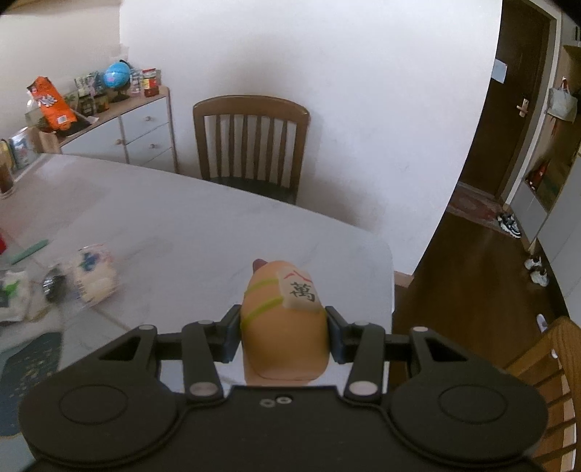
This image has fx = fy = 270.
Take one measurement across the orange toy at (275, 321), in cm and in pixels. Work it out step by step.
Real size ≈ 3.8 cm
Edge pixels: (240, 324), (326, 319)
Size in the image = sqrt((326 - 240)^2 + (324 - 319)^2) = 86 px
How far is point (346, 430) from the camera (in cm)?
4.5
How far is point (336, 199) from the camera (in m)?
1.108
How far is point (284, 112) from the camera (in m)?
0.866
